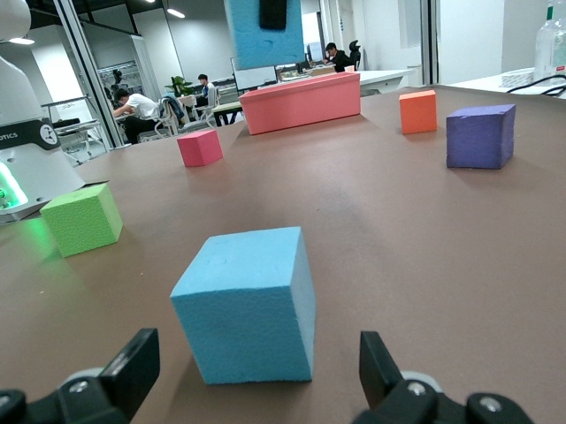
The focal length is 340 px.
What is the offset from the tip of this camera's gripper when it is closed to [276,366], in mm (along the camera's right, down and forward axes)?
(6, 17, 8)

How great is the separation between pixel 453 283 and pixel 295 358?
12.0 cm

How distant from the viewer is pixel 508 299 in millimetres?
199

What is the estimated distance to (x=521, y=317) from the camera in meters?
0.185

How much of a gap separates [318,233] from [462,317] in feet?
0.505

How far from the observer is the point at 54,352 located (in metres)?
0.235

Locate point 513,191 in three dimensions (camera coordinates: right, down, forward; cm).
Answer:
(21.9, -2.1, 32.5)

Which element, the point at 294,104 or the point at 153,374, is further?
the point at 294,104

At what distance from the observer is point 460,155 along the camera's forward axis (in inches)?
15.80

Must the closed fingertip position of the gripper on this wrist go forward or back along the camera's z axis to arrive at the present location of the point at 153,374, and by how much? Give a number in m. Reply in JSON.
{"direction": "back", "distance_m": 0.021}

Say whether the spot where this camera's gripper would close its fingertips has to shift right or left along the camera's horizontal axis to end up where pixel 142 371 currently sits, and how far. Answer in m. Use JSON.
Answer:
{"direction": "left", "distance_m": 0.045}

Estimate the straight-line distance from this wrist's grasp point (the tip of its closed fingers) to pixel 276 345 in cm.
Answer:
0.9

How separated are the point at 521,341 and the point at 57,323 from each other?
1.038 ft

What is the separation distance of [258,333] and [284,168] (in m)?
0.416

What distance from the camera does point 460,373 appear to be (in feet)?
0.528

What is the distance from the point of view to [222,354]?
174 millimetres

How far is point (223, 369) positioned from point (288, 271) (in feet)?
0.215

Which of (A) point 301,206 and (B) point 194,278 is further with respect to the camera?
(A) point 301,206

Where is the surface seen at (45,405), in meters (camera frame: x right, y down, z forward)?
(-0.072, 0.058, 0.103)

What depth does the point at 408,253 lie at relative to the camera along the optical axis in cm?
26.5

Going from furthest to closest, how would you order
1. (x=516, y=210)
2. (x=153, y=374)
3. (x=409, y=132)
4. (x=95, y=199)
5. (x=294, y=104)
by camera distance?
(x=294, y=104) → (x=409, y=132) → (x=95, y=199) → (x=516, y=210) → (x=153, y=374)

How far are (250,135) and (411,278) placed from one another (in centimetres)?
76.0

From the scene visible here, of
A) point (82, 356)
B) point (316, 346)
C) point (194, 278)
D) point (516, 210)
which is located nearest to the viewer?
point (194, 278)

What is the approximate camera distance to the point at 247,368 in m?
0.175

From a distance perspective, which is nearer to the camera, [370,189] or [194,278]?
[194,278]

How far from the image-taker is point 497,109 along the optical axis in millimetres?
382

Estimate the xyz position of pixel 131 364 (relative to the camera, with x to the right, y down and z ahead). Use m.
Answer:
(-0.055, 0.054, 0.122)
